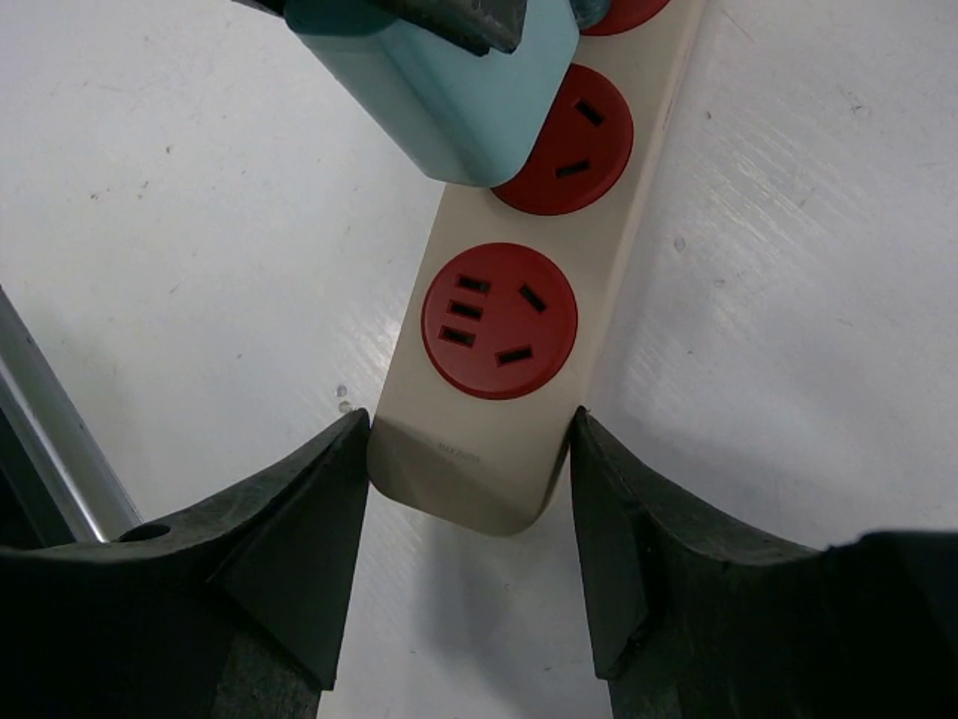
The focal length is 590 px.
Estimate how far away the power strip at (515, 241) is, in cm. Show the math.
True size ~ 4.6 cm
Edges: (437, 217), (621, 274)
Apparent size = sqrt((621 - 437)**2 + (274 - 217)**2) = 193 px
Distance = focal length * true size / apparent size = 590 * 4.6 / 193 = 14.1 cm
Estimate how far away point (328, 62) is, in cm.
8.9
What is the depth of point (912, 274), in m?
0.14
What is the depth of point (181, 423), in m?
0.20
